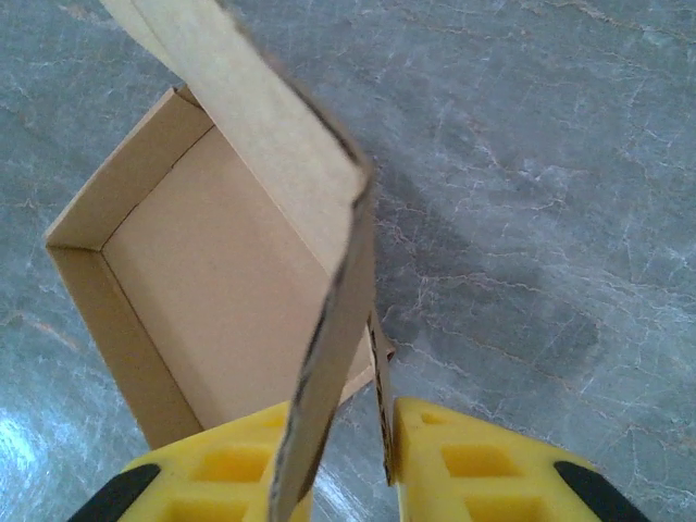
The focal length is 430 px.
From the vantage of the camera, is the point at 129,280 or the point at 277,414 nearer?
the point at 277,414

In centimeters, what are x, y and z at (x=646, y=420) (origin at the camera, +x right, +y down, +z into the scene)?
(13.7, 7.6, 19.6)

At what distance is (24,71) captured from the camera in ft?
1.209

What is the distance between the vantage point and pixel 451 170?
235 mm

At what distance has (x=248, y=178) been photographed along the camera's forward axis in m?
0.280

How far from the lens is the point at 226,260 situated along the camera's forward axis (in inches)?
11.11

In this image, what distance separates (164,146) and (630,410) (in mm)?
307

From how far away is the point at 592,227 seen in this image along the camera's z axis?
8.24 inches

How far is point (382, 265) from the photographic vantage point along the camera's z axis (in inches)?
9.66

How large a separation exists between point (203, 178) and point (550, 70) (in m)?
0.223

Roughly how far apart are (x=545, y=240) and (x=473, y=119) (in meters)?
0.077

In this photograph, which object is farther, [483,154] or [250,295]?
[250,295]

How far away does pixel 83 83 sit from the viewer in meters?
0.342

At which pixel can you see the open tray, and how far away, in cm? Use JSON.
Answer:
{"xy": [218, 272], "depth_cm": 28.4}

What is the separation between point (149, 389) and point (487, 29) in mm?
297

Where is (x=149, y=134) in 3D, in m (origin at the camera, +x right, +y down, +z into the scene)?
(-0.129, -0.078, 0.268)

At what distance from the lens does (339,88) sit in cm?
26.2
